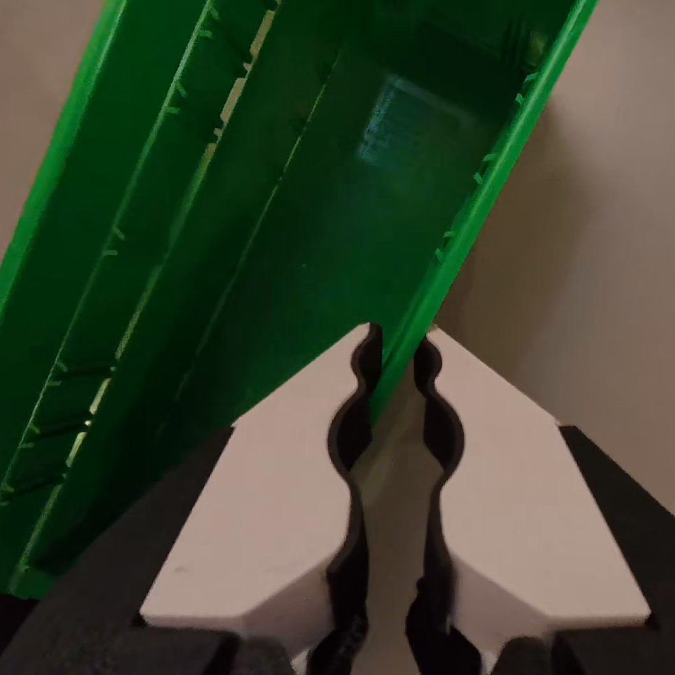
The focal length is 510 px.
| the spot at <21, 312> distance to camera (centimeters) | 15.5 |
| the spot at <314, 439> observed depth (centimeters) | 9.1 |
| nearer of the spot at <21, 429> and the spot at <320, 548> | spot at <320, 548> |
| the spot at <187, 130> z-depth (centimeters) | 17.5 |
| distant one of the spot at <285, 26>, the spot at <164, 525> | spot at <285, 26> |
